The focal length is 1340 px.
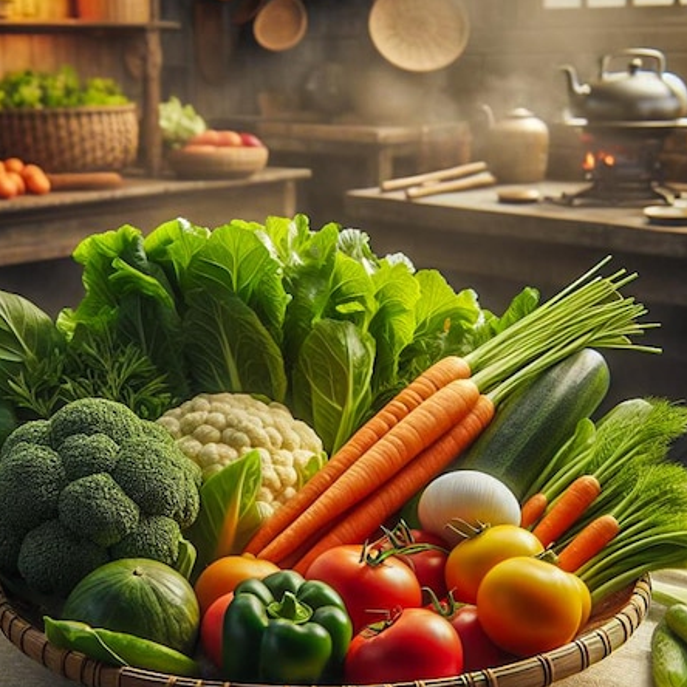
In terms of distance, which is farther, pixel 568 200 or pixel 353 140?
pixel 353 140

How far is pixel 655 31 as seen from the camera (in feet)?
16.0

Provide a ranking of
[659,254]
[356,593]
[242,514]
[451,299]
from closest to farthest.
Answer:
[356,593], [242,514], [451,299], [659,254]

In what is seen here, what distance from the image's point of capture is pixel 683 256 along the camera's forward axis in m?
3.48

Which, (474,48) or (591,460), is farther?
(474,48)

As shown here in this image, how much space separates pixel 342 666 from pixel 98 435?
13.0 inches

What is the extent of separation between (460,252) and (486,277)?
0.42m

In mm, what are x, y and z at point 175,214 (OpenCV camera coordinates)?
(-626, -482, 4979)

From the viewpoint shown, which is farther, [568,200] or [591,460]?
[568,200]

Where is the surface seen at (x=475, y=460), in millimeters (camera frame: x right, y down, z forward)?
(142, 125, 1434)

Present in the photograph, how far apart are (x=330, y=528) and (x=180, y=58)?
16.9ft

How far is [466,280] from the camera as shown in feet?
15.0

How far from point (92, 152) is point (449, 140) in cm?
143

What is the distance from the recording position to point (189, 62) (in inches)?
247

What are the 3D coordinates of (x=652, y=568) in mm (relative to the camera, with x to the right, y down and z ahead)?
(280, 205, 1218)

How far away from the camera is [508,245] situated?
4.00 metres

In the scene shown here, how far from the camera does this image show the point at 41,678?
3.91 ft

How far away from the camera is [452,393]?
1.43m

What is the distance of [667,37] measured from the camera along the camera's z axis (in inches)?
190

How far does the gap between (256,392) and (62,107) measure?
3.44 m

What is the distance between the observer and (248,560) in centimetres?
119

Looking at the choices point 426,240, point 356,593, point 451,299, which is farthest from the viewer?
point 426,240

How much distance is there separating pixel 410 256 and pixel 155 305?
2.72 meters
